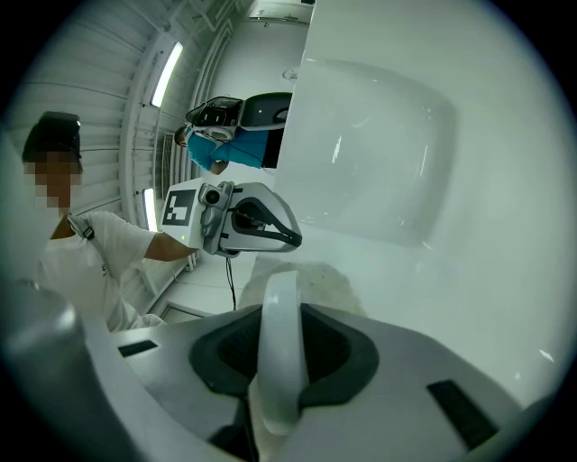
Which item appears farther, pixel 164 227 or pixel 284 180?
pixel 284 180

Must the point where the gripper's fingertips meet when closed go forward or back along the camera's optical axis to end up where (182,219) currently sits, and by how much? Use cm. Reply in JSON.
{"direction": "forward", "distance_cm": 5.1}

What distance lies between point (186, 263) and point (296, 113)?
384.8cm

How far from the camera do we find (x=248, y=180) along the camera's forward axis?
266.0cm

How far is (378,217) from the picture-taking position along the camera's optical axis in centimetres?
37.9

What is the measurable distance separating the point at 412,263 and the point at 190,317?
3490 millimetres

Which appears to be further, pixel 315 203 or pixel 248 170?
pixel 248 170

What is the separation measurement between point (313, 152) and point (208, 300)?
10.333 feet

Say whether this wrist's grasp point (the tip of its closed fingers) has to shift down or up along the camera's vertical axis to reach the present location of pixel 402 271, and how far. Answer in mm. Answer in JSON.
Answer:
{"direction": "down", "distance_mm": 39}

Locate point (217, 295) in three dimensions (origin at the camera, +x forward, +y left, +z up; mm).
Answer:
(2600, 1500, -1260)

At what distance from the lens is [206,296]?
8.334 feet

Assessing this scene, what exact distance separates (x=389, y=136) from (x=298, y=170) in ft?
1.016

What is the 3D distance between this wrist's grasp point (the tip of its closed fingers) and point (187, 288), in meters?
3.570

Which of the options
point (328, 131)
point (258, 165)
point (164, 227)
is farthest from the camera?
point (258, 165)

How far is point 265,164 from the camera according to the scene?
1.016 metres

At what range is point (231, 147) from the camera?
0.887 metres

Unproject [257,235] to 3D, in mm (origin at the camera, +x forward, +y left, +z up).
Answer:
(156, 36, 0)

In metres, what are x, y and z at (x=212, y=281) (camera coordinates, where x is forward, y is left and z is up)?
(2.855, 1.756, -1.035)

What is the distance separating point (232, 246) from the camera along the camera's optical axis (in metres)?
0.168

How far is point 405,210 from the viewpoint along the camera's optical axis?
0.339 meters

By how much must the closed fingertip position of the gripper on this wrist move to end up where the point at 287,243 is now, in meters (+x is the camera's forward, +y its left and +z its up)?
(0.038, -0.006, 0.046)

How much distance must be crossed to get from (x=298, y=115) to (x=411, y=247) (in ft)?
1.816

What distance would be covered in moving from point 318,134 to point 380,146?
193 millimetres

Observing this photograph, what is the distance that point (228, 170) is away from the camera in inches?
100.49

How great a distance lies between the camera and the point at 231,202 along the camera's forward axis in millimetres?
180

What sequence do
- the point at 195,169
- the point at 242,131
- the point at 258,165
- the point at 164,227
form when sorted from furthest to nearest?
the point at 195,169 > the point at 258,165 > the point at 242,131 > the point at 164,227

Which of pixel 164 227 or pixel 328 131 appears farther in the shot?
pixel 328 131
